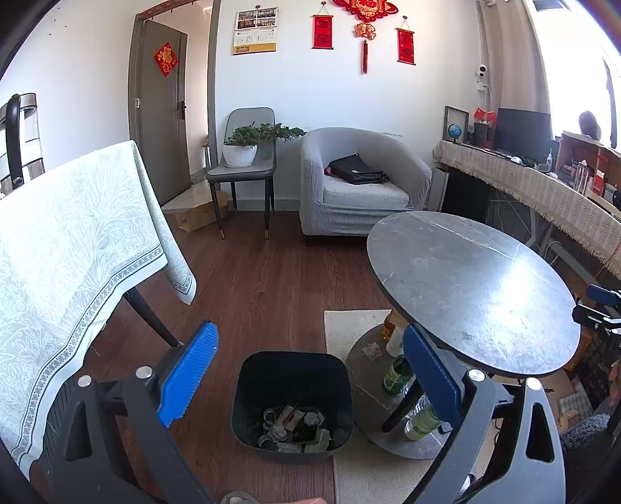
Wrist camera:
What's the range from the camera to the round grey marble table at (x=474, y=294)?
[A] 132 mm
[B] 283 mm
Answer: B
Can you tell how far the beige rug at (x=349, y=329) is from the camera?
[A] 521 mm
[B] 885 mm
[C] 181 mm
[D] 307 mm
Answer: B
What's the depth to the point at (x=485, y=237)?
[A] 928 mm
[B] 451 mm
Answer: B
the grey armchair at (x=360, y=186) further than 2000 mm from cam
[A] Yes
[B] No
Answer: B
how far is it the dark trash bin at (x=291, y=399) to the green bottle at (x=396, y=374)
[A] 170 mm
[B] 560 mm
[C] 308 mm
[D] 1018 mm
Answer: C
Range to the dark trash bin at (x=291, y=399)?
[A] 2111 mm
[B] 1382 mm
[C] 593 mm
[D] 905 mm
Answer: C
At what distance from the camera does the potted plant at (x=244, y=155) appear?
[A] 1320 mm
[B] 2358 mm
[C] 739 mm
Answer: A
From the camera's point of view, is the crumpled tissue at (x=372, y=351) more than 330 mm away?
[A] No
[B] Yes
Answer: B
